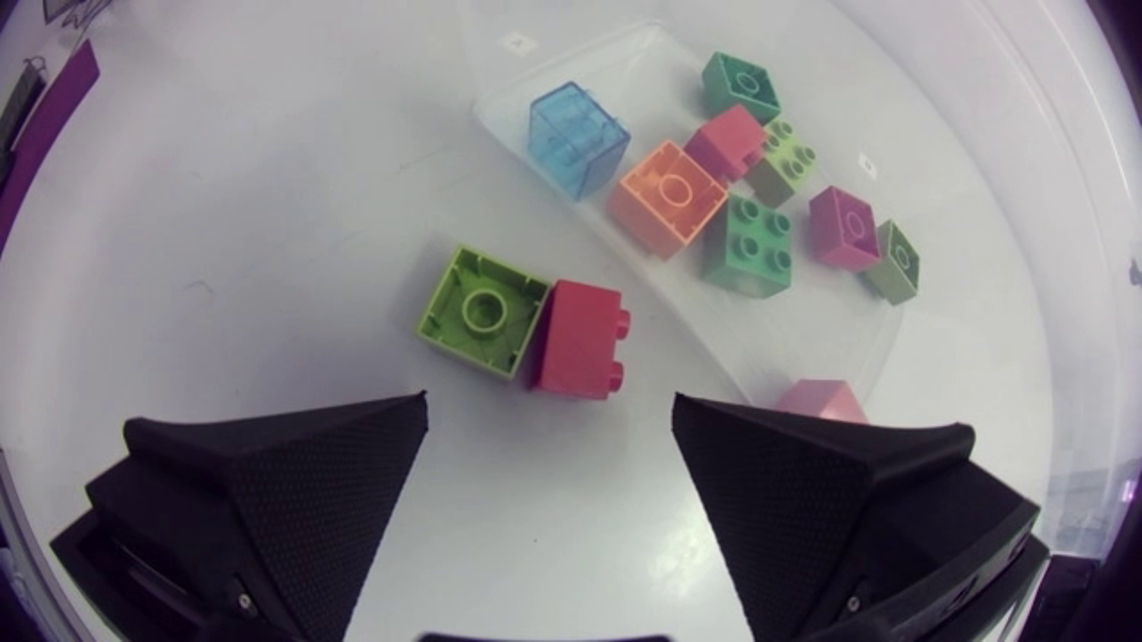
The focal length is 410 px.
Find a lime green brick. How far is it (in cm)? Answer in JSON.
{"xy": [482, 312], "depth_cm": 12.4}
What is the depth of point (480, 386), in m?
0.133
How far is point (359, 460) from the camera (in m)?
0.069
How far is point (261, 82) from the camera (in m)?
0.150
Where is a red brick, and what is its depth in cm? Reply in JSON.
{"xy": [579, 336], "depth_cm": 11.0}
